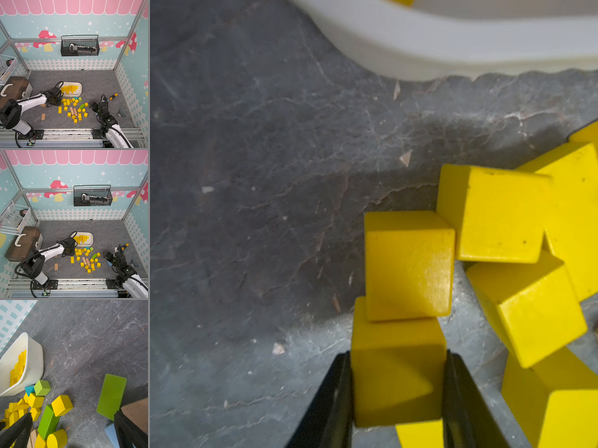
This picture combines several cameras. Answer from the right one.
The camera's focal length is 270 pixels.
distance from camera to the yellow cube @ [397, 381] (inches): 3.2
